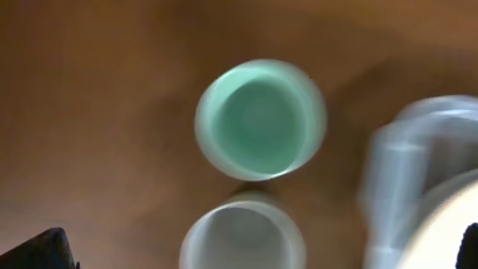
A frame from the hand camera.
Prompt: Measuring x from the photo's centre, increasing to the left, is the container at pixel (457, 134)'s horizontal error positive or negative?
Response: negative

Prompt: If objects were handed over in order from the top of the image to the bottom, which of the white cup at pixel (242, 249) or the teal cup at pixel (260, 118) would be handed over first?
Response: the teal cup

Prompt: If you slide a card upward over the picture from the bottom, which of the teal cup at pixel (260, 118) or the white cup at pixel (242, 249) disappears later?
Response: the teal cup

